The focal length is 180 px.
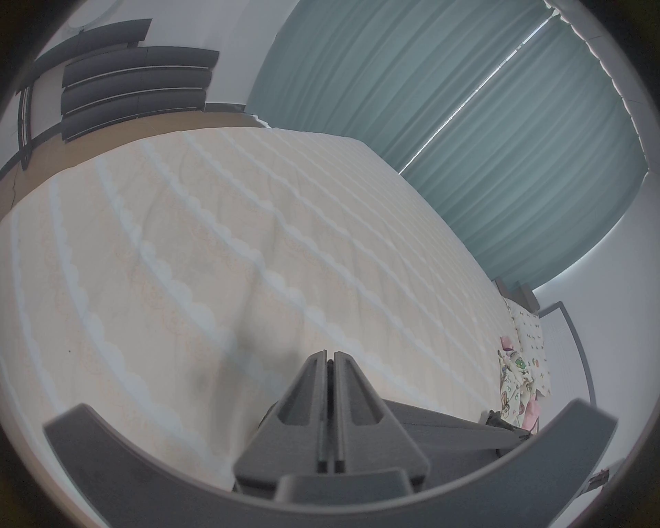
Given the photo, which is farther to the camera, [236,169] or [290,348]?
[236,169]

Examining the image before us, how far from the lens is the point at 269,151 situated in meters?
0.324

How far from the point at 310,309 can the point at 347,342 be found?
0.054 m

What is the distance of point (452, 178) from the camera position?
3.574ft

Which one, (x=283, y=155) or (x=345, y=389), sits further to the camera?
(x=283, y=155)

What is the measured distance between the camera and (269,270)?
0.184 meters

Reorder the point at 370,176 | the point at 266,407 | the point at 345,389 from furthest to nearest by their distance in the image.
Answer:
the point at 370,176
the point at 266,407
the point at 345,389

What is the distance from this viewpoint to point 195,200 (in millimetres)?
176

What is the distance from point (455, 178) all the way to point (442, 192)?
5.77 inches

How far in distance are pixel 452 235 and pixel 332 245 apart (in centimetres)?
95.9

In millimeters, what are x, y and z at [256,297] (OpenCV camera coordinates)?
(-68, 32, 160)

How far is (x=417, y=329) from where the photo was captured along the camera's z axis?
0.262 meters

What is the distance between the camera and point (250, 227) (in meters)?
0.200

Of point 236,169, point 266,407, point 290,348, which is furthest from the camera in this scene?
point 236,169

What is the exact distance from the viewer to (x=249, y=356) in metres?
0.128

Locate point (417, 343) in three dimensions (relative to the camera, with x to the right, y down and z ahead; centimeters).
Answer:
(13.7, 12.2, 24.5)

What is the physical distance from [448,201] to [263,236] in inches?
58.56

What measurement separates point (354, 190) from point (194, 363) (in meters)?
0.440

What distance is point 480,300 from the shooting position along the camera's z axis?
0.574m

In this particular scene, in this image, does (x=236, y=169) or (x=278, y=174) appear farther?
(x=278, y=174)

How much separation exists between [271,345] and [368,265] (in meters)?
0.188

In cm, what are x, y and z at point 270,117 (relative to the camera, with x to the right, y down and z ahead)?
(-58.8, -147.5, 143.7)

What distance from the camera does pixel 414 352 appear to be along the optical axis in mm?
231
